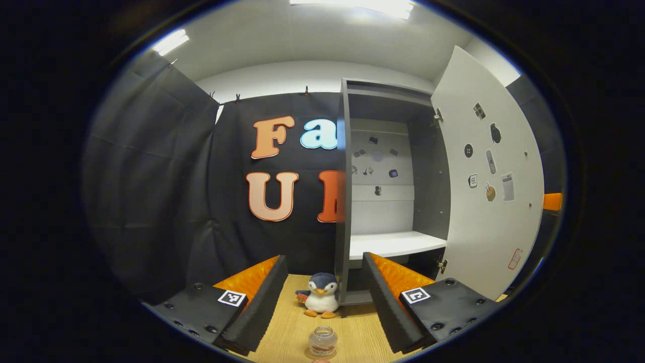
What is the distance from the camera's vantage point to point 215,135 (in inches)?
35.59

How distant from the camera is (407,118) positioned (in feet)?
2.15

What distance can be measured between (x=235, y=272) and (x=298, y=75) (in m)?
1.73

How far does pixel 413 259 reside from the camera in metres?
0.57

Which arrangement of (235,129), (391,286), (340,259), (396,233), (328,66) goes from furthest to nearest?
(328,66), (235,129), (396,233), (340,259), (391,286)

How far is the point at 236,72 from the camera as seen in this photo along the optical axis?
104.6cm

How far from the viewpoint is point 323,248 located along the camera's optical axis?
82.0 centimetres

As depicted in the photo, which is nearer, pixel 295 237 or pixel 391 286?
pixel 391 286

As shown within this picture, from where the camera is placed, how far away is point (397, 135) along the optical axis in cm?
74.3

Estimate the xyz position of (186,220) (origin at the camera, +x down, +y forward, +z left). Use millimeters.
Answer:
(227, 629, 743)

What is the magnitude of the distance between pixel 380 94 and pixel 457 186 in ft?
1.45

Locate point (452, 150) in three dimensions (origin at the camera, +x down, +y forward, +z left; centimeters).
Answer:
(-12.2, 38.9, -43.1)

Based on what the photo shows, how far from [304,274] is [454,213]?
857 mm

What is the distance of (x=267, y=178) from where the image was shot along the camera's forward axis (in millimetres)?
892

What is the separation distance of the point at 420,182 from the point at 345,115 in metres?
0.49

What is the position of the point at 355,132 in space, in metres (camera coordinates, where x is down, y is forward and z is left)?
(-0.290, 0.752, -0.166)

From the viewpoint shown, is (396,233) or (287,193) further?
(287,193)

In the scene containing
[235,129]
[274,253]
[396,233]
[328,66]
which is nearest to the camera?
[396,233]

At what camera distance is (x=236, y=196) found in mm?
900

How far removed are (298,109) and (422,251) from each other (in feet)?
3.59

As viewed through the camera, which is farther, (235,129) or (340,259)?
(235,129)

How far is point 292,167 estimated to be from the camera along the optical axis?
0.90 m

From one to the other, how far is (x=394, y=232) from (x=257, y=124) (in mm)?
1082
